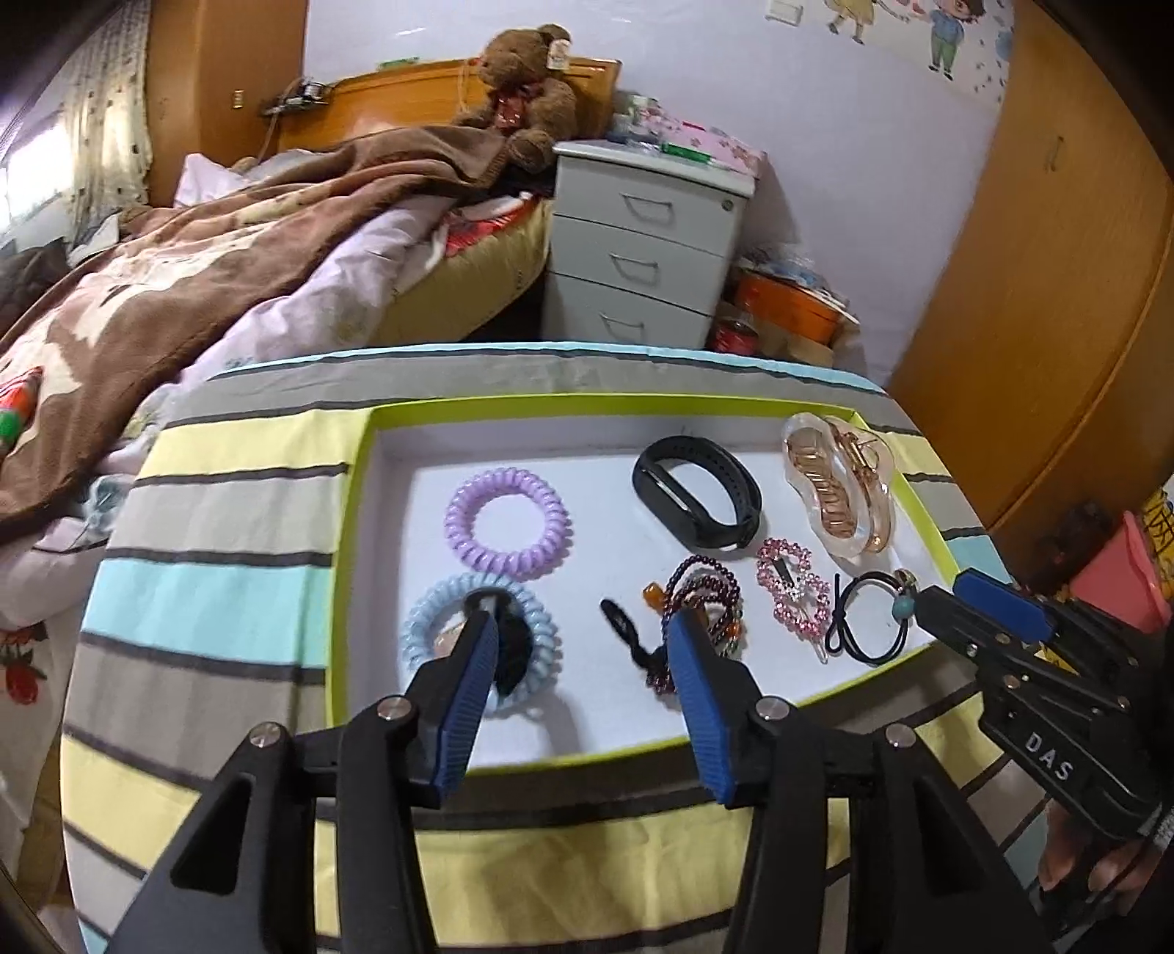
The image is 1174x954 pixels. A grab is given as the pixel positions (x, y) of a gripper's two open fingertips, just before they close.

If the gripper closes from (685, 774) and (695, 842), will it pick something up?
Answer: No

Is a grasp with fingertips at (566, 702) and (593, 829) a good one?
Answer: Yes

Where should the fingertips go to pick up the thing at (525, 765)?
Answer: [[566, 730], [578, 804]]

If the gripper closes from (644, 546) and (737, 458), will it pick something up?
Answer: Yes

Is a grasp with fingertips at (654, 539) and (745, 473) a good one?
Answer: Yes

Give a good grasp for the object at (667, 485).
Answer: [[610, 473], [769, 525]]

